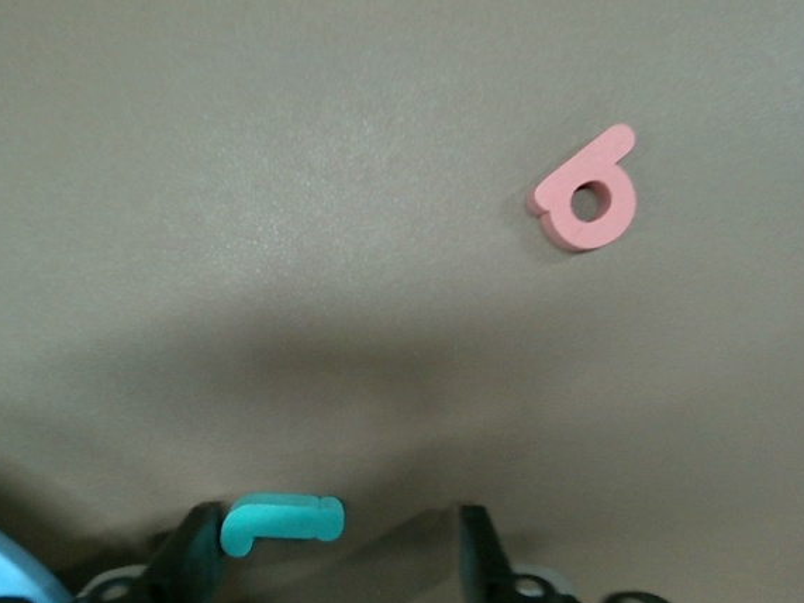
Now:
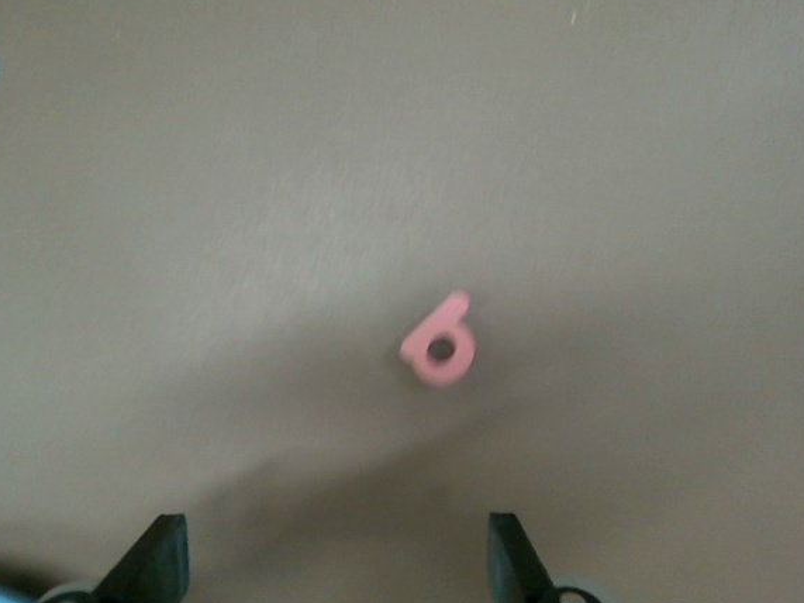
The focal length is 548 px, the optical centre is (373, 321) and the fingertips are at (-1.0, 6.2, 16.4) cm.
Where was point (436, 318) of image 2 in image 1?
[586, 160]
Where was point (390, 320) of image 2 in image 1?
[520, 160]
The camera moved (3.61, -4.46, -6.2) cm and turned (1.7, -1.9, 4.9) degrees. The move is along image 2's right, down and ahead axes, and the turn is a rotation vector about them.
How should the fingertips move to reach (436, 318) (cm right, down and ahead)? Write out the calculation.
Match in image 1: (586, 160)
Lens distortion: small
Corrected for the turn = (586, 160) rotated by (-1.7, 1.9, -4.9) degrees = (591, 157)
Shift in y = 157 - 318 = -161 px
Pixels from centre = 157 - 321 = -164 px
Depth = (focal length * move down - pixels from centre * move ahead) / shift = (548 * (-4.46) - (-164) * (-6.2)) / (-161) = (-2444.08 - 1016.8) / (-161) = -3460.88 / (-161) = 21.5 cm
Right of the camera = (x - centre x) * depth / focal length = (436 - 373) * 21.5 / 548 = 2.5 cm
Down from the camera = (y - centre y) * depth / focal length = (318 - 321) * 21.5 / 548 = -0.1 cm
From the fingertips = (right, down, depth) - fingertips = (2.5, -0.1, 21.5) - (-1.0, 6.2, 16.4) = (3.5, -6.3, 5.1) cm
Between the fingers? no
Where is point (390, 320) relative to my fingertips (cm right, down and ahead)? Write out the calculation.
Match in image 1: (520, 160)
Lens distortion: small
Corrected for the turn = (520, 160) rotated by (-1.7, 1.9, -4.9) degrees = (525, 163)
Shift in y = 163 - 320 = -157 px
Pixels from centre = 163 - 321 = -158 px
Depth = (focal length * move down - pixels from centre * move ahead) / shift = (548 * (-4.46) - (-158) * (-6.2)) / (-157) = (-2444.08 - 979.6) / (-157) = -3423.68 / (-157) = 21.8 cm
Right of the camera = (x - centre x) * depth / focal length = (390 - 373) * 21.8 / 548 = 0.7 cm
Down from the camera = (y - centre y) * depth / focal length = (320 - 321) * 21.8 / 548 = 0.0 cm
From the fingertips = (right, down, depth) - fingertips = (0.7, 0.0, 21.8) - (-1.0, 6.2, 16.4) = (1.7, -6.2, 5.4) cm
Between the fingers? no
